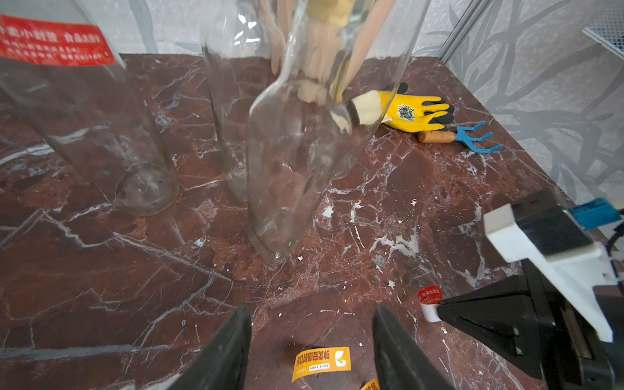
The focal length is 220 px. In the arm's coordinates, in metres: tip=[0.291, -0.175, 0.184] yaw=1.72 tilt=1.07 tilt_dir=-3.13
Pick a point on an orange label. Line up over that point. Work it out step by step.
Orange label: at (322, 361)
Where the gripper would land: (272, 337)
Error right in the picture ≈ 0.055 m
Error up in the picture ≈ -0.020 m
Picture right, in the arm's axes = (cos(yaw), sin(yaw)) = (cos(1.72), sin(1.72)) = (-0.149, 0.989)
Picture up, in the arm's axes = (-sin(yaw), cos(yaw)) = (-0.989, -0.149)
Move = error right × picture right + error up × picture up = 0.055 × (-0.149, 0.989) + (-0.020) × (-0.989, -0.149) = (0.012, 0.057) m
New position = tip + move = (0.291, -0.175) + (0.012, 0.057) = (0.303, -0.118) m
Length of the move = √(0.012² + 0.057²) = 0.058 m
Lined up before the move (within 0.02 m)? 0.058 ≥ 0.02, so no
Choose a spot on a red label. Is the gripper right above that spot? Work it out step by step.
Red label: at (51, 42)
Where the gripper would land: (272, 337)
Error right in the picture ≈ -0.151 m
Error up in the picture ≈ 0.122 m
Picture right, in the arm's axes = (cos(yaw), sin(yaw)) = (cos(1.72), sin(1.72)) = (-0.149, 0.989)
Picture up, in the arm's axes = (-sin(yaw), cos(yaw)) = (-0.989, -0.149)
Move = error right × picture right + error up × picture up = -0.151 × (-0.149, 0.989) + 0.122 × (-0.989, -0.149) = (-0.098, -0.168) m
New position = tip + move = (0.291, -0.175) + (-0.098, -0.168) = (0.193, -0.343) m
Length of the move = √((-0.098)² + (-0.168)²) = 0.194 m
Lined up (within 0.02 m)? 0.194 ≥ 0.02, so no
